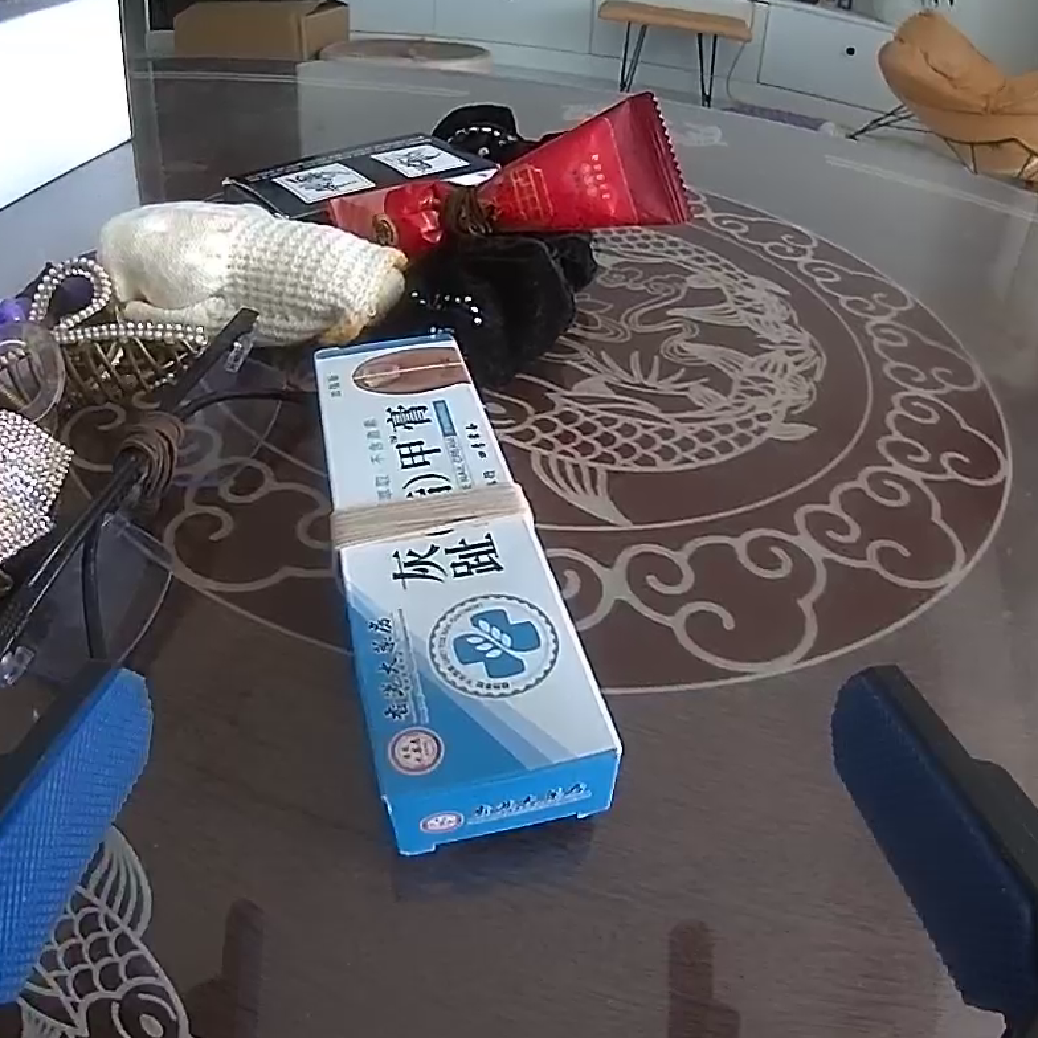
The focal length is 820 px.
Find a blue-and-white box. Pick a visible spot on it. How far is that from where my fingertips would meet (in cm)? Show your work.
Where the fingertips would meet: at (493, 660), depth: about 12.9 cm
Blue-and-white box: at (460, 572), depth: about 16.3 cm
Ahead = object depth - fingertip depth = 16.3 - 12.9 = 3.4 cm
Right of the fingertips: about -0.6 cm
Down from the fingertips: about -0.9 cm
Total distance = sqrt(ahead^2 + right^2 + down^2) = sqrt(3.4^2 + (-0.6)^2 + (-0.9)^2) = 3.6 cm
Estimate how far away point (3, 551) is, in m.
0.156
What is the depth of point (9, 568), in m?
0.157
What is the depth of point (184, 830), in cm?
13.8
